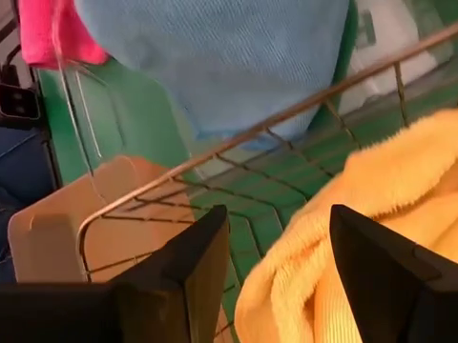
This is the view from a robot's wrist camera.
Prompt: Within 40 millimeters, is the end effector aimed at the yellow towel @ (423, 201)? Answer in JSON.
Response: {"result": false}

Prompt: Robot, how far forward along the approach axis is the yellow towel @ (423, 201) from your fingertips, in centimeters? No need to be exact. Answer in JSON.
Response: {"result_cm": 5}

